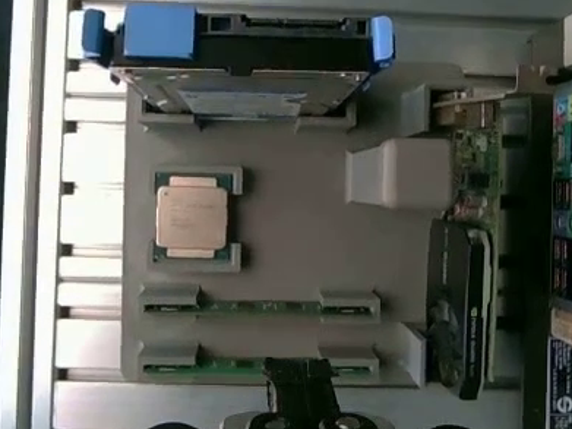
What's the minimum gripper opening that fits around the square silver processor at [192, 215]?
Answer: 0.043 m
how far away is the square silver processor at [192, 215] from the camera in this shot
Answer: 0.351 m
